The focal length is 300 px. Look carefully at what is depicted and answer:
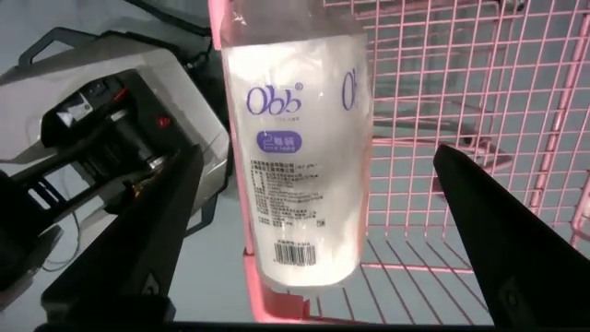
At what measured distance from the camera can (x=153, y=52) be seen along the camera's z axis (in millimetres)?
642

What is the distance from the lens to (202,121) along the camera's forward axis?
697mm

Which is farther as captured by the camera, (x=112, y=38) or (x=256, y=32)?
(x=112, y=38)

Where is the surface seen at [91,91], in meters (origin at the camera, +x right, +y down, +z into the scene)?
(-0.464, -0.180, 0.716)

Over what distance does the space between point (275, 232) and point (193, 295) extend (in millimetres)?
1094

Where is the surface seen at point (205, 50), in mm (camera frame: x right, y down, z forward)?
(-205, -287, 738)

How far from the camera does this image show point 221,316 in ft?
3.863

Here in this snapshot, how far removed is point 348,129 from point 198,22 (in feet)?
2.395

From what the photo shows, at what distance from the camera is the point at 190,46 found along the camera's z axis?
75.5 cm

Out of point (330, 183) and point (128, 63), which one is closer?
point (330, 183)

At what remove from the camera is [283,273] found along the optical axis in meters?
0.190

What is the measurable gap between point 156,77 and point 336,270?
2.071 feet

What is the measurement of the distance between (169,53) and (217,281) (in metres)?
0.782

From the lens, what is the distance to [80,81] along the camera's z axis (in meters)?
0.676

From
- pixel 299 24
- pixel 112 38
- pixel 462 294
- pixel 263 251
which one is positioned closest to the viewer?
pixel 299 24

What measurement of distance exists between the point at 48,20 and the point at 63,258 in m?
0.793

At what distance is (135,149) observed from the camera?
0.754 meters

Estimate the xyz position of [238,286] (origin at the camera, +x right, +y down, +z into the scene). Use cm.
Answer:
(-18.3, 42.2, 108.7)

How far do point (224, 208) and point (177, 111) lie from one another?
362 mm

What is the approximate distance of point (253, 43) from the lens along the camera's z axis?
14.3 cm

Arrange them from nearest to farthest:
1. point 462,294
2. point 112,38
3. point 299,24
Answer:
point 299,24, point 112,38, point 462,294

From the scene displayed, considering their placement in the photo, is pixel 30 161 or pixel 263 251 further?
pixel 30 161

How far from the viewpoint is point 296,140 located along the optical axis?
0.155 metres
